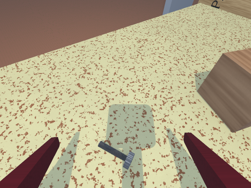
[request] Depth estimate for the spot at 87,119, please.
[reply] About 5.0 in from the camera.
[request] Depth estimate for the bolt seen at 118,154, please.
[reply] About 4.0 in from the camera.
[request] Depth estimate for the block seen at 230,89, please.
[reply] About 4.6 in from the camera.
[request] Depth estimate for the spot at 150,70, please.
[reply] About 6.9 in from the camera.
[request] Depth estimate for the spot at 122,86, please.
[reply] About 6.2 in from the camera.
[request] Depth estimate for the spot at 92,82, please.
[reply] About 6.2 in from the camera.
